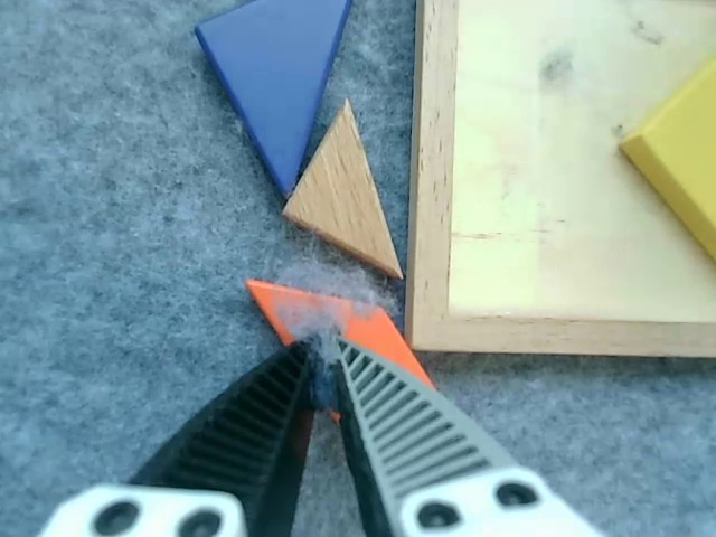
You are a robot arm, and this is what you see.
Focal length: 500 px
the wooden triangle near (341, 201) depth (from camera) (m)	0.125
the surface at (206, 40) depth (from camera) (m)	0.123
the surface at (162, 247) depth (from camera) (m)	0.127
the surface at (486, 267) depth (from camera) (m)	0.136
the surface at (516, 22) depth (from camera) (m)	0.141
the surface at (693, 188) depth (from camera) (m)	0.136
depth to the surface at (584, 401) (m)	0.140
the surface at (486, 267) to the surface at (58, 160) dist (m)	0.112
